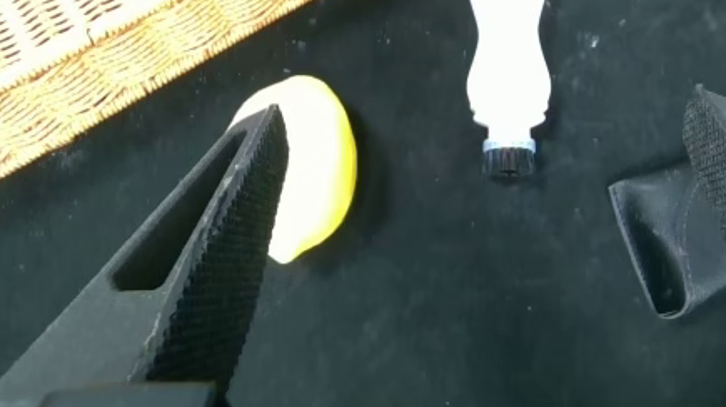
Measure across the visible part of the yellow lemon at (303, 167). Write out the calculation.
Physical size ≈ 8.0 cm
Opposite edges: (281, 81), (323, 241)
Apparent size = √((323 − 281)² + (241 − 81)²) = 165 px
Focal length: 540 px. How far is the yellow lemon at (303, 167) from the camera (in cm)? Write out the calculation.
Depth = focal length × physical size ÷ apparent size = 540 × 8.0 ÷ 165 = 26.2 cm
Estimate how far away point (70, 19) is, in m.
0.303
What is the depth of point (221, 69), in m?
0.307
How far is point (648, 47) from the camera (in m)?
0.319
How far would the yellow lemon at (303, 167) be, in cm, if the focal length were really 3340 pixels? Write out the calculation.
Depth = focal length × physical size ÷ apparent size = 3340 × 8.0 ÷ 165 = 161.9 cm
